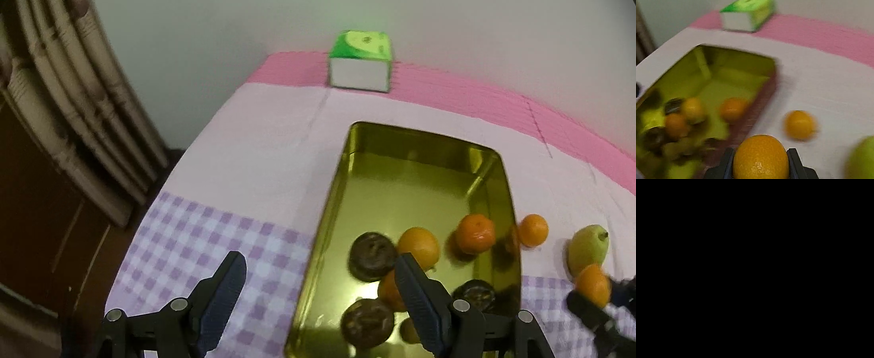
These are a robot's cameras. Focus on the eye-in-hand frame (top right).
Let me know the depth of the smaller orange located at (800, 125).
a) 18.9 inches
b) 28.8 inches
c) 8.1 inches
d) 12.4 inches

c) 8.1 inches

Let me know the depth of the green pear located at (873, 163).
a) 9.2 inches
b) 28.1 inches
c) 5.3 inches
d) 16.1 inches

c) 5.3 inches

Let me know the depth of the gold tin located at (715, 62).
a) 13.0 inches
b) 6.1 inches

a) 13.0 inches

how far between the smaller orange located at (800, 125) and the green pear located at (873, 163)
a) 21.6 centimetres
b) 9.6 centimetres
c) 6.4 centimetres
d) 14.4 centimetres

b) 9.6 centimetres

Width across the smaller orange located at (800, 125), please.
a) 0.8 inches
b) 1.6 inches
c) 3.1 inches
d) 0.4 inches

b) 1.6 inches

